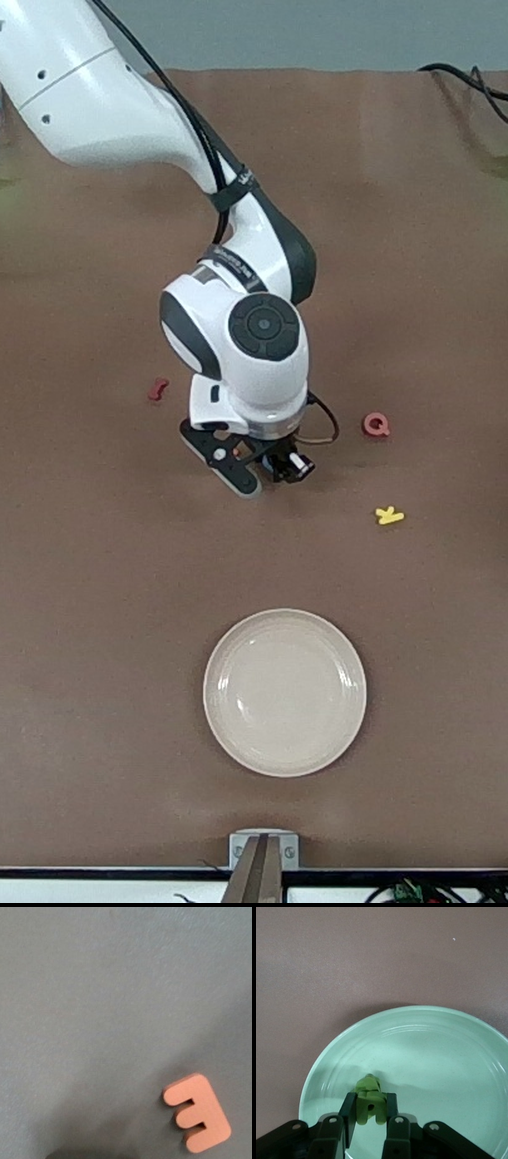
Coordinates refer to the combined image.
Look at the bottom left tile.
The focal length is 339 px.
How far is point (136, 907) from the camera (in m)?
0.147
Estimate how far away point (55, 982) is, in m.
0.152
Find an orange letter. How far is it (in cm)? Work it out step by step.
Location: (198, 1112)
Opposite edges: (180, 1078), (213, 1146)
Apparent span = √((213 − 180)² + (1146 − 1078)²) = 76 px
True span ≈ 3.3 cm
Distance = focal length × true span / apparent span = 339 × 3.3 / 76 = 14.7 cm
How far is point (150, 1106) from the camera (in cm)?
15.5
